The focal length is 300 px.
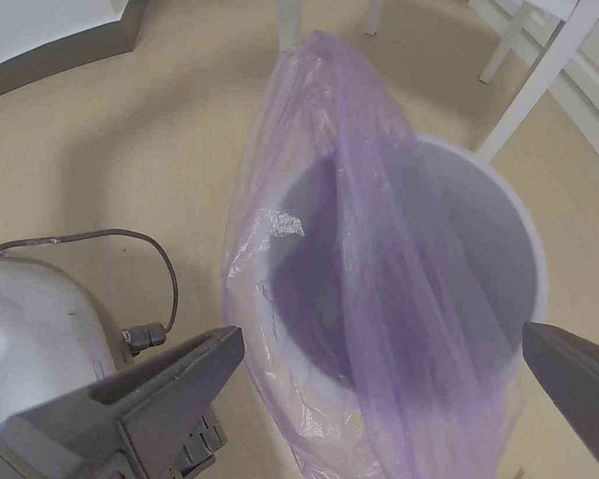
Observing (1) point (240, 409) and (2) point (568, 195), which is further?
(2) point (568, 195)

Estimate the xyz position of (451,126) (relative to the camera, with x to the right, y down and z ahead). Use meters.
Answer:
(0.308, -0.229, 0.540)

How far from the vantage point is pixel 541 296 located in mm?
191

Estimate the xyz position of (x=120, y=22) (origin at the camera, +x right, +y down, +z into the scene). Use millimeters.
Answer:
(-467, -484, 590)

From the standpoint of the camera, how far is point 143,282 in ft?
1.50

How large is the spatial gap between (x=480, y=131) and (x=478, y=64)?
0.844 feet

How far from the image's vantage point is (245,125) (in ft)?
1.82

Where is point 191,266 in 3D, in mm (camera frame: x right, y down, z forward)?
(-161, 42, 464)

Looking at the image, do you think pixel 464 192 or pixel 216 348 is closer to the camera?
pixel 216 348

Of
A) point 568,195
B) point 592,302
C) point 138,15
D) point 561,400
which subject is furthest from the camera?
point 138,15

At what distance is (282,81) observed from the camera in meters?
0.23

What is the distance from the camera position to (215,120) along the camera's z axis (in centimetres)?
56.0

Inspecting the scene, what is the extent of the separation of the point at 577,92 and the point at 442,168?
2.159 ft

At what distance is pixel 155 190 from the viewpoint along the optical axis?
0.51 m

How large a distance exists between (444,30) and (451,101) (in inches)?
12.54

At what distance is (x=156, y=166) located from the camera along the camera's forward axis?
0.53 m

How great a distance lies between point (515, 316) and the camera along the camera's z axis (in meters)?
0.20

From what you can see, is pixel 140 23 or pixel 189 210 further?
pixel 140 23

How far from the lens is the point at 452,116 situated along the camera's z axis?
0.55 m

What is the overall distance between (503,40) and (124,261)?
2.795 ft

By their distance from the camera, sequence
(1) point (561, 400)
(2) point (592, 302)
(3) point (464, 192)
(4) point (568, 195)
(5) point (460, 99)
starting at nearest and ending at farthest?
(1) point (561, 400) < (3) point (464, 192) < (2) point (592, 302) < (4) point (568, 195) < (5) point (460, 99)

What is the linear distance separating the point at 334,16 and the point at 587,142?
2.526 feet

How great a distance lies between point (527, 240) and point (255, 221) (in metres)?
0.22
